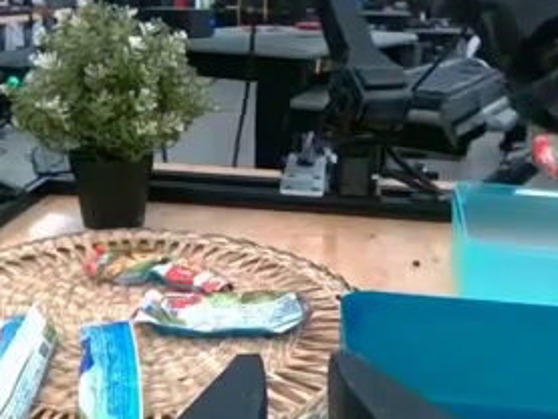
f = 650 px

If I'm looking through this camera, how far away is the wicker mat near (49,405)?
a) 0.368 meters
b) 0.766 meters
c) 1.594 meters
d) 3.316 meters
a)
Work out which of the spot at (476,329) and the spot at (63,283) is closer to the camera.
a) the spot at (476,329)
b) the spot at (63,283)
a)
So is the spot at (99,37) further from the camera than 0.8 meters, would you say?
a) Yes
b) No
b)
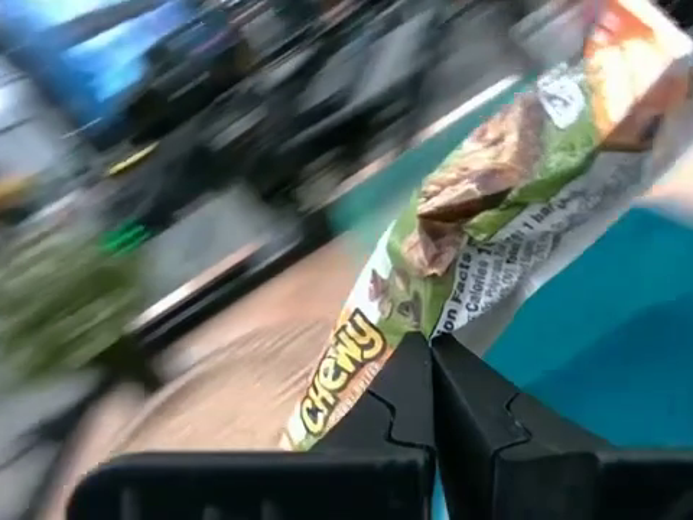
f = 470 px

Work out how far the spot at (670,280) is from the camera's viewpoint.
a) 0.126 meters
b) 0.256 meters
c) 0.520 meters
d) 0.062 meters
b)
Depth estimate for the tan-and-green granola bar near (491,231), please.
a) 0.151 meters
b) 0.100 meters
b)
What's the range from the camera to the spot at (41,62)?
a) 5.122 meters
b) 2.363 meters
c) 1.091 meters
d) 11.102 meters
c)
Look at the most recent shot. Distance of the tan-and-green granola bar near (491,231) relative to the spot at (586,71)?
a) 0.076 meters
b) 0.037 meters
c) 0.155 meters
b)
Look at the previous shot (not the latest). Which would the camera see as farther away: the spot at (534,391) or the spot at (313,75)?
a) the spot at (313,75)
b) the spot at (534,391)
a)
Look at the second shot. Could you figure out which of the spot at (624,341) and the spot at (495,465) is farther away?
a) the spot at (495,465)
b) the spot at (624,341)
b)
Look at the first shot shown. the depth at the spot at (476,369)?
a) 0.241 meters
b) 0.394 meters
b)
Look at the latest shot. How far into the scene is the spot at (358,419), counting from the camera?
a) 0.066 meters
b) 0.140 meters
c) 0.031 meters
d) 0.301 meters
a)
